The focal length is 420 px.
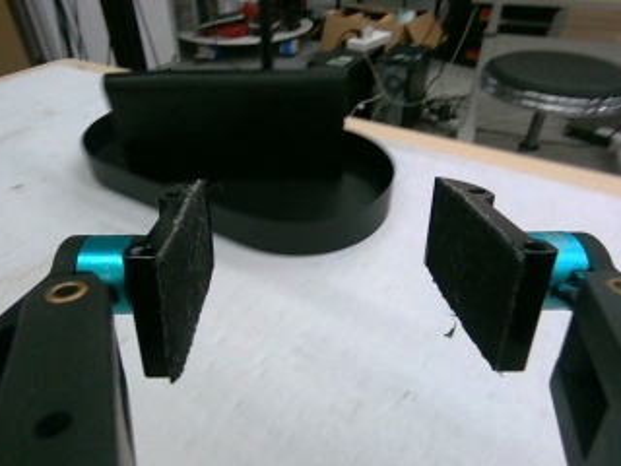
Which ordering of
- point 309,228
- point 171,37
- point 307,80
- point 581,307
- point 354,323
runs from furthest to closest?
point 171,37
point 307,80
point 309,228
point 354,323
point 581,307

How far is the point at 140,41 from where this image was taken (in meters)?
1.36

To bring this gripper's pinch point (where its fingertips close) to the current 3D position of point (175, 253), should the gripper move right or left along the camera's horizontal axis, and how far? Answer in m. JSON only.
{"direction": "left", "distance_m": 0.029}

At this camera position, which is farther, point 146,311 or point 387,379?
point 387,379

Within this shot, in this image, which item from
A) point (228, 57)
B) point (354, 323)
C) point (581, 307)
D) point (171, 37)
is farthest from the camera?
point (228, 57)

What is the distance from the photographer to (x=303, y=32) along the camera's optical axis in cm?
293.8

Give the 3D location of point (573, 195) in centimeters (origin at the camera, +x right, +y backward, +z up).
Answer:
(21.7, -35.9, 3.1)

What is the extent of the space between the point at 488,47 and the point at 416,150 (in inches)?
55.54

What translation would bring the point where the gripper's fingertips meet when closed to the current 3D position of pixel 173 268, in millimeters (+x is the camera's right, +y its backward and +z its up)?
(-29, 33, 0)

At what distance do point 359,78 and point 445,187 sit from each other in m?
1.66

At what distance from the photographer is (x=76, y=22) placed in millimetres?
1160

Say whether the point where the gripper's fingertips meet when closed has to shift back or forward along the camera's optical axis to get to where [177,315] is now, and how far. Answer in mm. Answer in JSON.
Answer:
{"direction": "back", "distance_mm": 32}

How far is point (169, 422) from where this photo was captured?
19.9 centimetres

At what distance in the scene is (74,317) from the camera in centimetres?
6.2

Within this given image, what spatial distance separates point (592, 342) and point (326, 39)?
283.6 centimetres

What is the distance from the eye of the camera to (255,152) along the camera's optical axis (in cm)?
34.9

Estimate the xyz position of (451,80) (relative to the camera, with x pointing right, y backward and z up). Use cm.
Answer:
(78.3, -239.7, 85.3)

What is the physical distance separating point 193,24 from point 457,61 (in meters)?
1.72

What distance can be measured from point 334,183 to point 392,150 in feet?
0.29

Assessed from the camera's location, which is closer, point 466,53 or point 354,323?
point 354,323

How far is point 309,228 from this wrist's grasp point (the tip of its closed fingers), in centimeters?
16.5

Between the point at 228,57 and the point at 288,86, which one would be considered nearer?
the point at 288,86

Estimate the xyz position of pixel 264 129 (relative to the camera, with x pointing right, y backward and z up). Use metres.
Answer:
(-0.037, -0.335, 0.083)

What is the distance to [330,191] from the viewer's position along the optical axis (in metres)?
0.36

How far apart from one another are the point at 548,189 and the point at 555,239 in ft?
1.05

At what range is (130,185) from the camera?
0.33m

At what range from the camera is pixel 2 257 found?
0.944 ft
